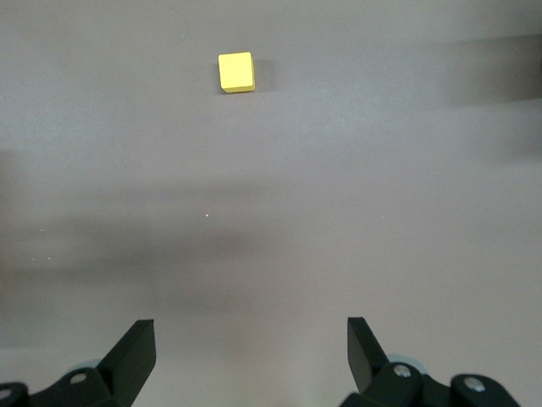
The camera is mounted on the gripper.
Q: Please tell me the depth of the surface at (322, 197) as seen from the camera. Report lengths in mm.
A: 576 millimeters
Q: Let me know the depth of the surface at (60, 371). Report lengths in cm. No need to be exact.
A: 66 centimeters
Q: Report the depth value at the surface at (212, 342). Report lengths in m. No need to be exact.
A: 0.63 meters
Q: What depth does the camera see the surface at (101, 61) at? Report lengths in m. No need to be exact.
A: 0.55 meters
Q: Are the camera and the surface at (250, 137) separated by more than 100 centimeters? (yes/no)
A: no
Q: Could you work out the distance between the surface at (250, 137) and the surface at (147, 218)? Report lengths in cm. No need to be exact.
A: 24 centimeters
